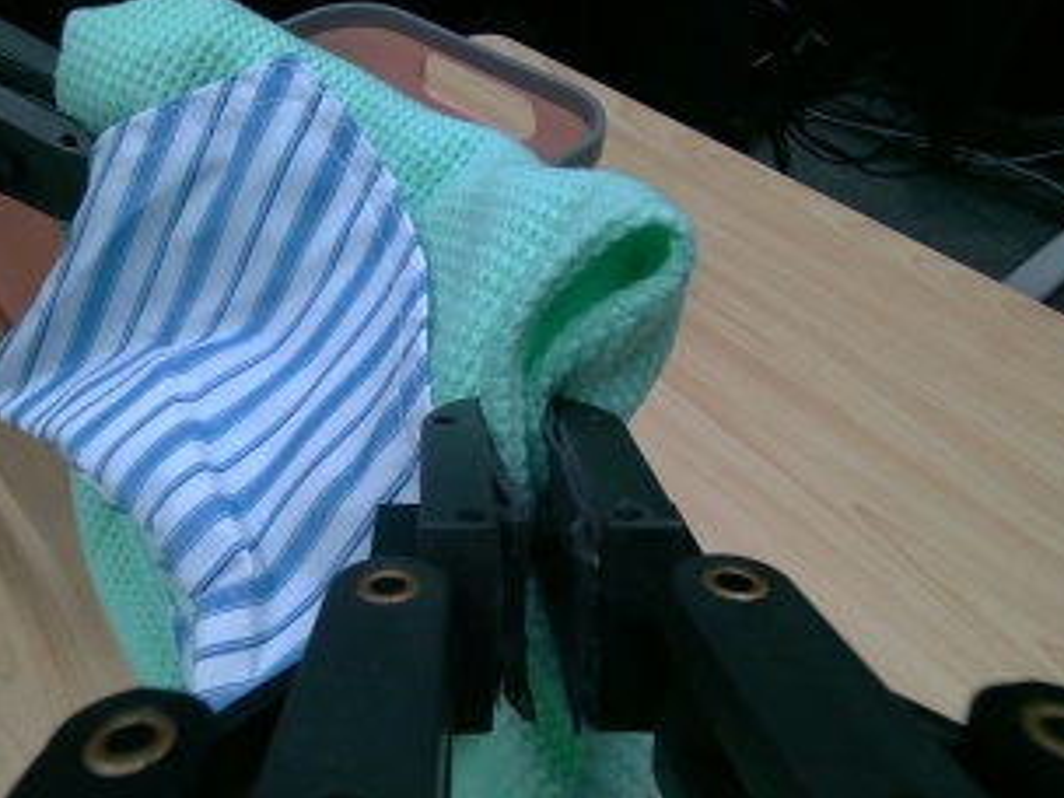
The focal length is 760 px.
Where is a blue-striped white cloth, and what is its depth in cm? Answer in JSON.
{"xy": [211, 362], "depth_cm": 14.1}
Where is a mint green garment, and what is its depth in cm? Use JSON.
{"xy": [561, 246], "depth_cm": 9.5}
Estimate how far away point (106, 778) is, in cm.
5.1
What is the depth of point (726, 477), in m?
0.32
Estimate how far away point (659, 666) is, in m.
0.07
